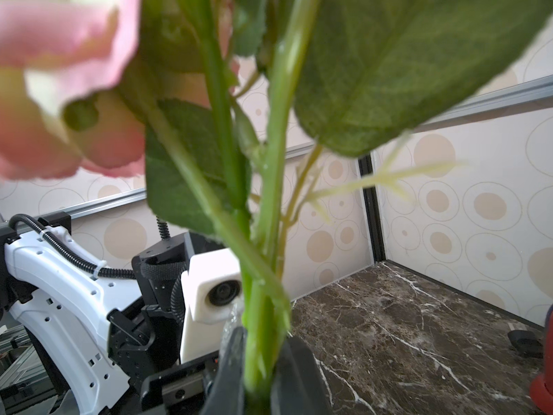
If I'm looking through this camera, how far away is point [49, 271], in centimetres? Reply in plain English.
Measured from the camera, point [49, 271] is 24.9 centimetres away.
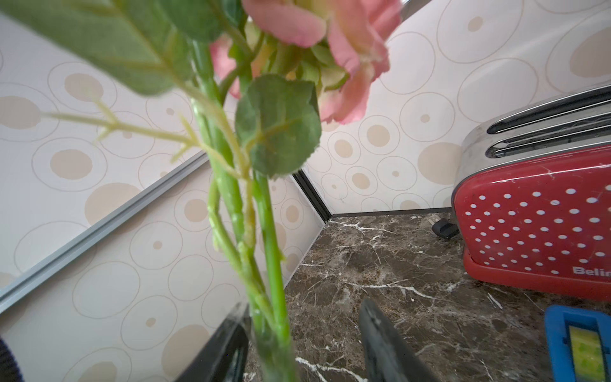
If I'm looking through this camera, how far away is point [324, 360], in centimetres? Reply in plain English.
Measured from the camera, point [324, 360] is 40.7 centimetres away.
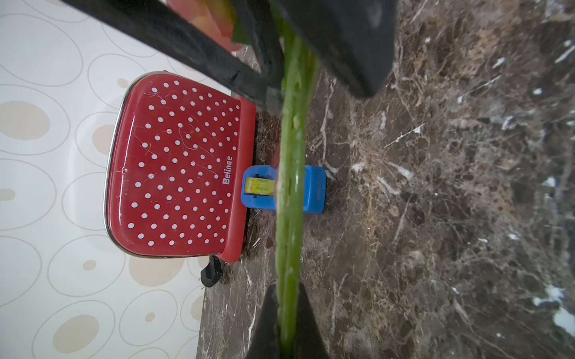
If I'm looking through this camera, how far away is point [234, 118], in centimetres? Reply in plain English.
Measured from the camera, point [234, 118] is 33.7 centimetres away.
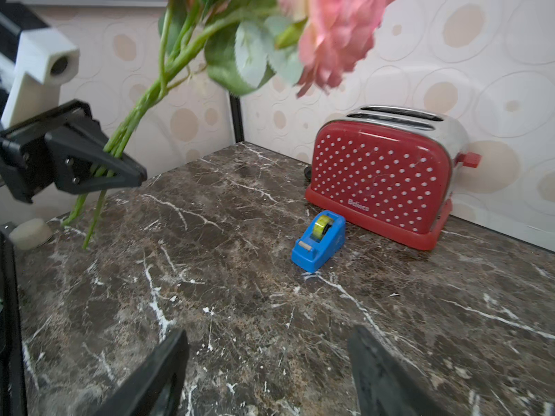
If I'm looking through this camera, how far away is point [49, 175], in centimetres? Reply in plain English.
Measured from the camera, point [49, 175] is 21.9 centimetres away.
